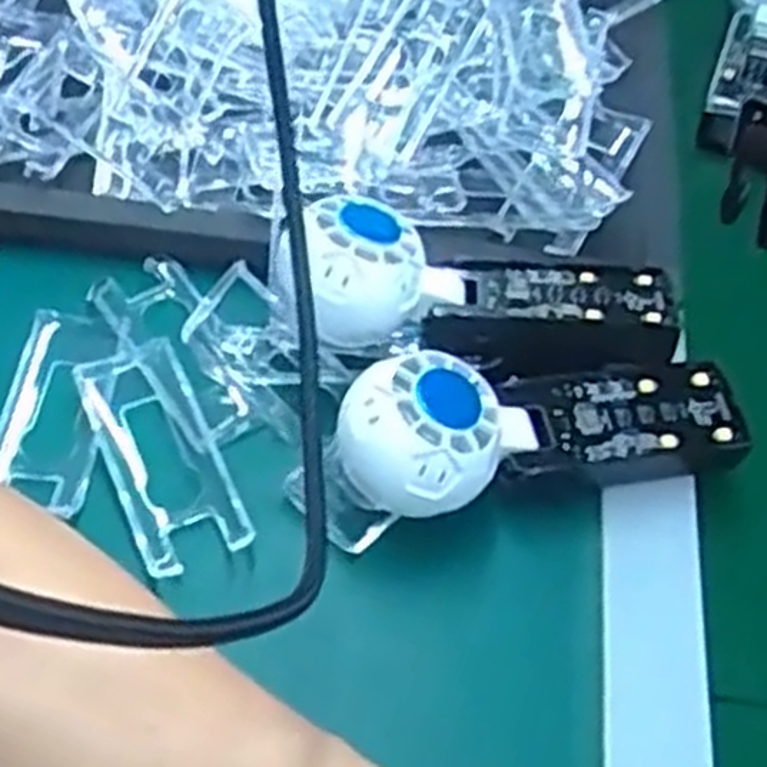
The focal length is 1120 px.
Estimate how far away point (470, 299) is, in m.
0.45
